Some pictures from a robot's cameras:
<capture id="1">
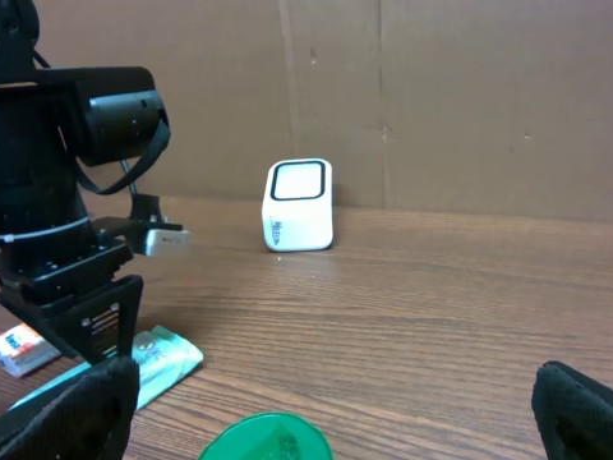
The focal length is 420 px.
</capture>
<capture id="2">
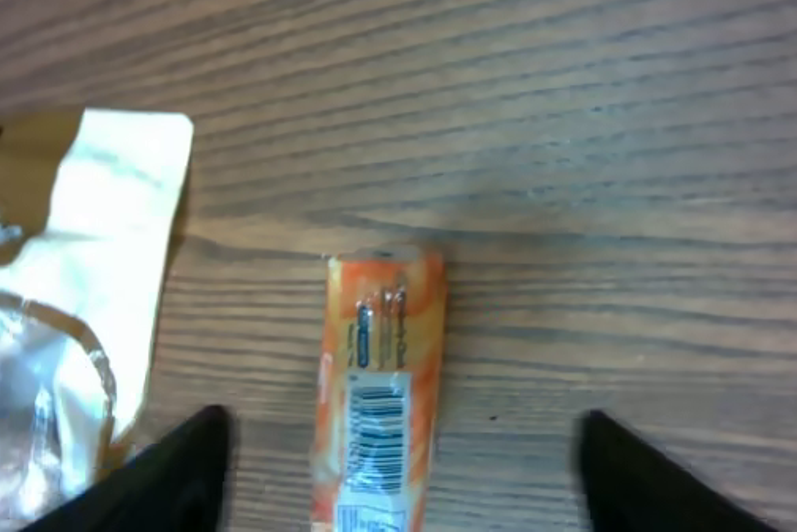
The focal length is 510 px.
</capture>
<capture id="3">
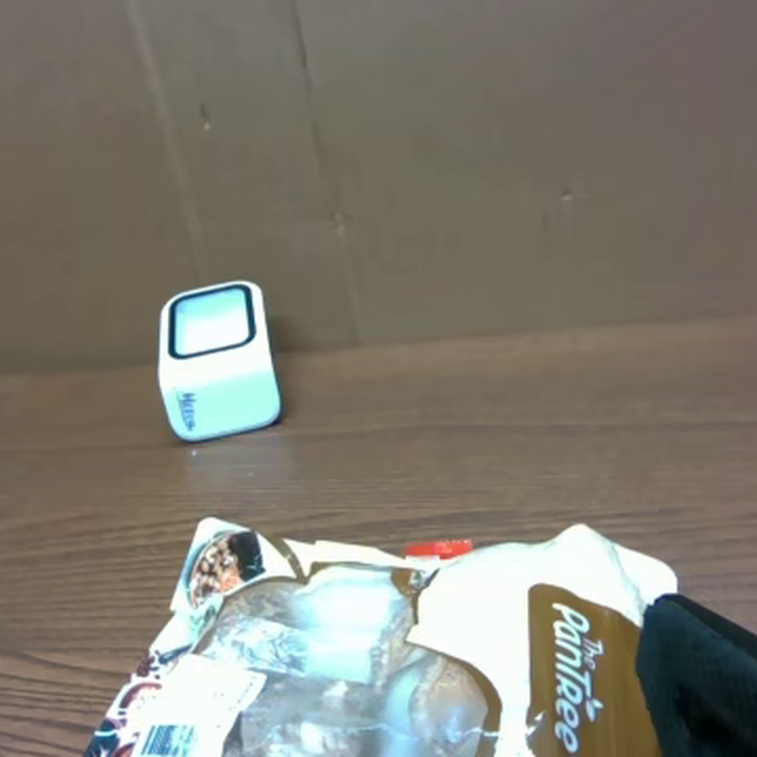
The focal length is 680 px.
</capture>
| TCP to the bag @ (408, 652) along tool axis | 0.12 meters. |
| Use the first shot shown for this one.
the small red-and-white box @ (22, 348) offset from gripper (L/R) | 0.28 meters to the left. |
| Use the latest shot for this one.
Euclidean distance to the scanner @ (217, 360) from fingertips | 0.44 meters. |
